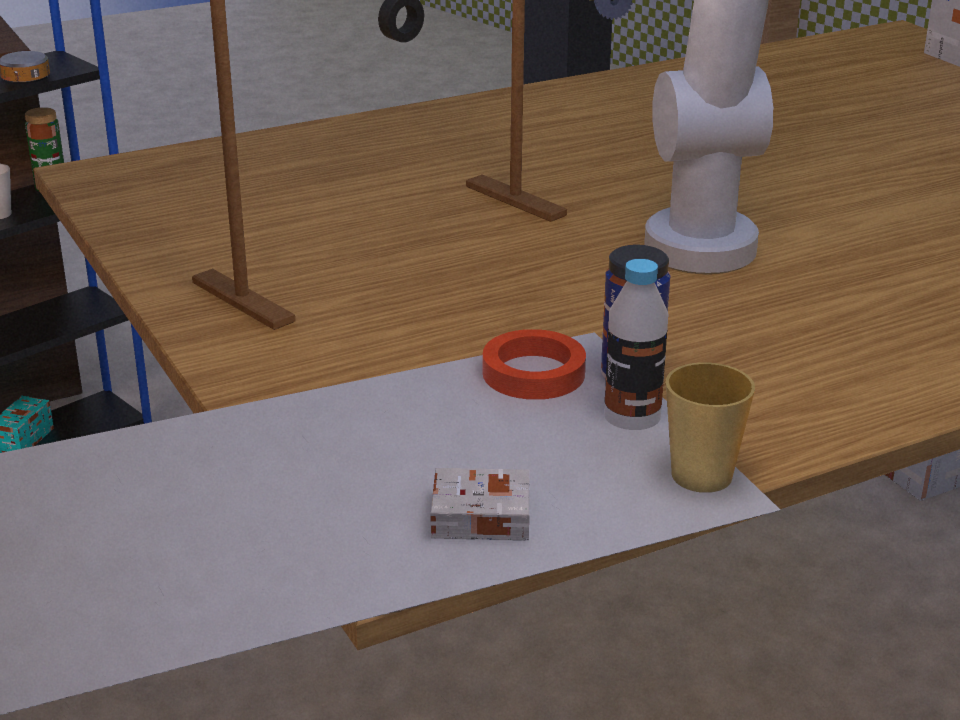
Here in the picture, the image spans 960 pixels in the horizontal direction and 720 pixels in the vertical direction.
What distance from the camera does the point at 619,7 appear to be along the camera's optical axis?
2101mm

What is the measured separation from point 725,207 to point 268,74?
11.537 feet

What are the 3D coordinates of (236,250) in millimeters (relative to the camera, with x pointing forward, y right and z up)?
(1637, -272, 122)

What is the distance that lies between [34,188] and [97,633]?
71.15 inches

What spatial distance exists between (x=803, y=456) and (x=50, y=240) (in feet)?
6.444

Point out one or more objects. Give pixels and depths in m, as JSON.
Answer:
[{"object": "box", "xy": [480, 504], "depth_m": 1.278}, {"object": "cup", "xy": [704, 426], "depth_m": 1.299}]

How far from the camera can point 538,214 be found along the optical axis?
1.890 meters

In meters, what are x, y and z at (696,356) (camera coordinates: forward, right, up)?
(1.570, 0.232, 0.004)

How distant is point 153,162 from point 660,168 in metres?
0.709

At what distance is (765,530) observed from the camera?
270.3 cm

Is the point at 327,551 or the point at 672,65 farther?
the point at 672,65

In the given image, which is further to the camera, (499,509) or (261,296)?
(261,296)

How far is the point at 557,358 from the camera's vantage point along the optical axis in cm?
155.8

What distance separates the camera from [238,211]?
1.616m

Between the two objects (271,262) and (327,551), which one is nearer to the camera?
(327,551)

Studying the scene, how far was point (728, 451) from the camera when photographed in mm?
1321

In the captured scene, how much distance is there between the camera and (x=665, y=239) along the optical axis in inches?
68.88

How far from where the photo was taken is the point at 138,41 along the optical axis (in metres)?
5.337
